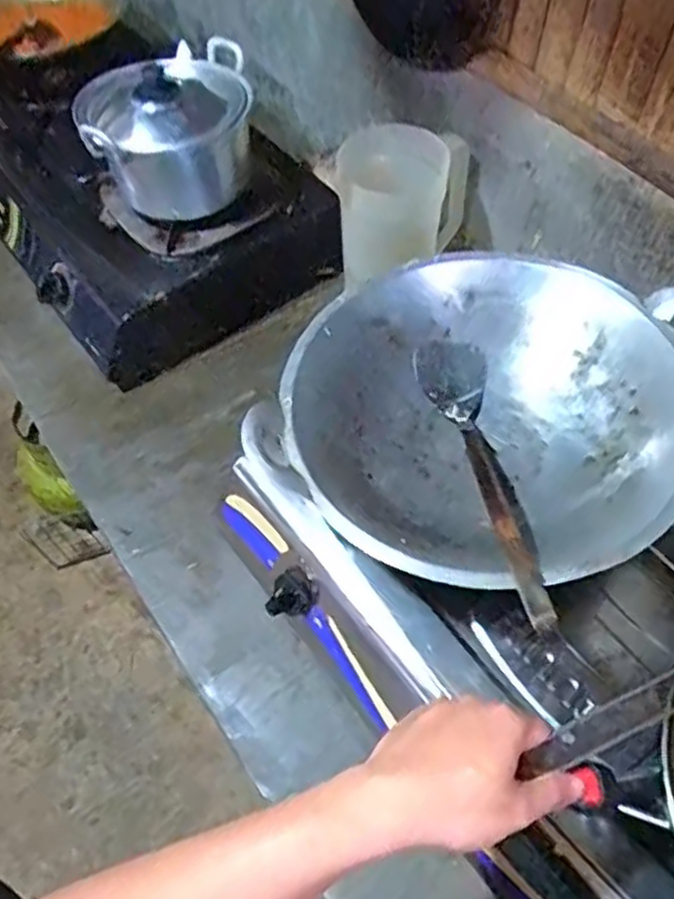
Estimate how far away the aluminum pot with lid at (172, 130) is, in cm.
86.8
